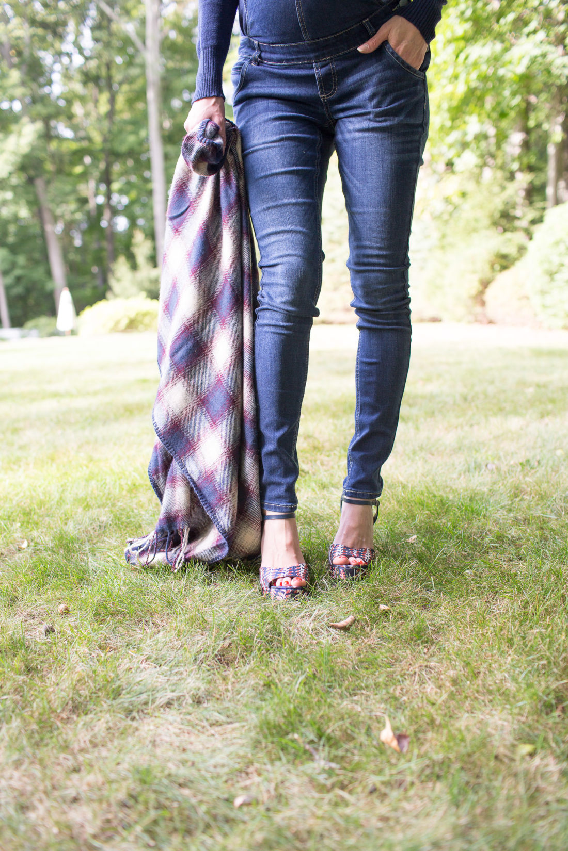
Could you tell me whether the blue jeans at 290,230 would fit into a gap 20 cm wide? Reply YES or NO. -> NO.
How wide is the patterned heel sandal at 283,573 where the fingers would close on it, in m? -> It measures about 0.098 m.
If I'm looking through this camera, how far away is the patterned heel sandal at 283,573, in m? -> Approximately 1.642 m.
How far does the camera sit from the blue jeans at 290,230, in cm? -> Close to 166.8 cm.
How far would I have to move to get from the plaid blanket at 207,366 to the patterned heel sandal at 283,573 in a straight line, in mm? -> About 478 mm.
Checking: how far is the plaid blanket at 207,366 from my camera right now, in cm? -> Looks like 175.7 cm.
